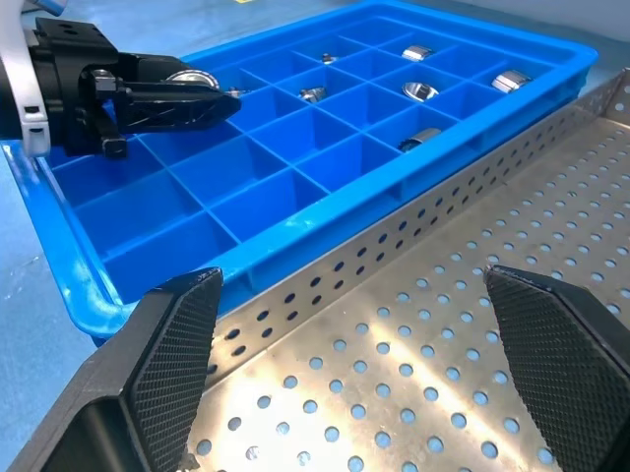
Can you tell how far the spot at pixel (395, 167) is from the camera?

Approximately 214 mm.

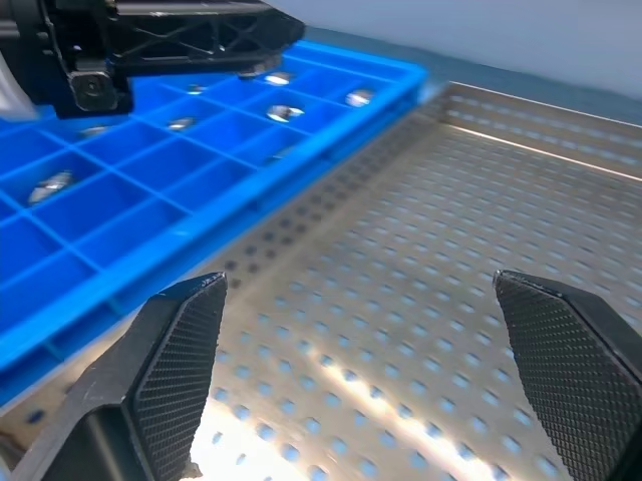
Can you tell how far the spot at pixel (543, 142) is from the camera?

Approximately 392 mm.

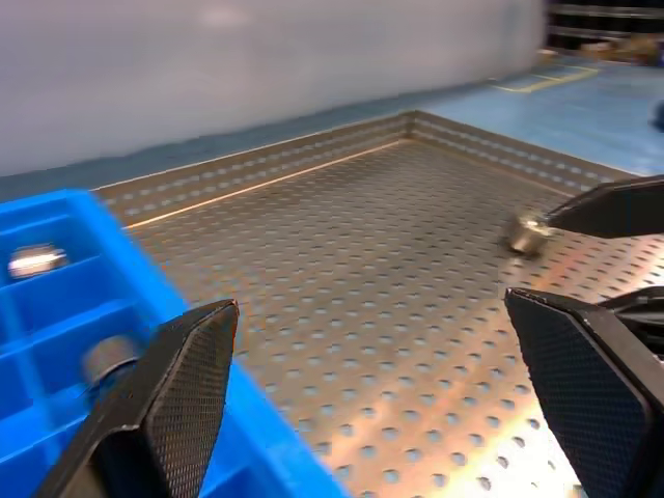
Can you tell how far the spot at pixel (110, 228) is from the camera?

Approximately 244 mm.

